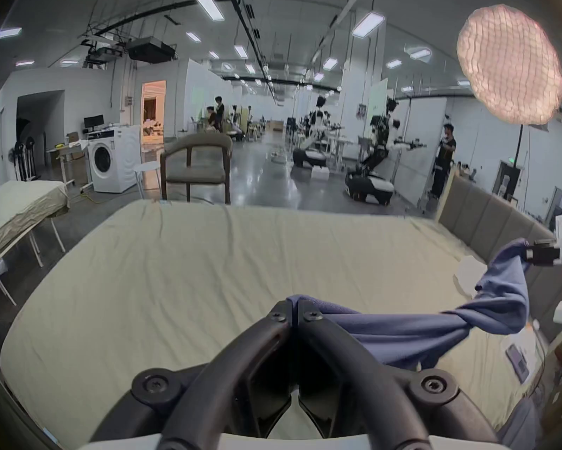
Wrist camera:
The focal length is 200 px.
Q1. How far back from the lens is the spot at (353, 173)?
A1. Roughly 271.8 cm.

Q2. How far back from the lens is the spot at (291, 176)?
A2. Roughly 344.3 cm.

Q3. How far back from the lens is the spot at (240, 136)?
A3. Roughly 647.6 cm.

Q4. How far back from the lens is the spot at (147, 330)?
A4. Roughly 37.8 cm.

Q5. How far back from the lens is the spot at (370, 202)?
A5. Roughly 266.4 cm.

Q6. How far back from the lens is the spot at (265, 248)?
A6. Roughly 73.2 cm.

